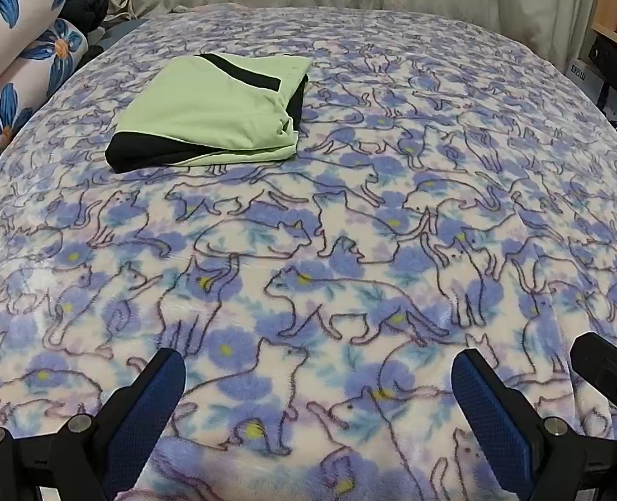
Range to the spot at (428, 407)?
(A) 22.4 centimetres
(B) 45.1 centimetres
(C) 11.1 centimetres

A

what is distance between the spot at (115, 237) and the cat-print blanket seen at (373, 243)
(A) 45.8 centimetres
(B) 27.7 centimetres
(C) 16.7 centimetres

B

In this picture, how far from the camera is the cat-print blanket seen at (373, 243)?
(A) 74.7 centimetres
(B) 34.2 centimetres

B

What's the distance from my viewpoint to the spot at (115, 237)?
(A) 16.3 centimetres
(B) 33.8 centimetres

B

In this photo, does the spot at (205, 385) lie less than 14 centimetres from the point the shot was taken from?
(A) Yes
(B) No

B

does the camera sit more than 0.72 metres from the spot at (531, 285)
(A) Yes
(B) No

B

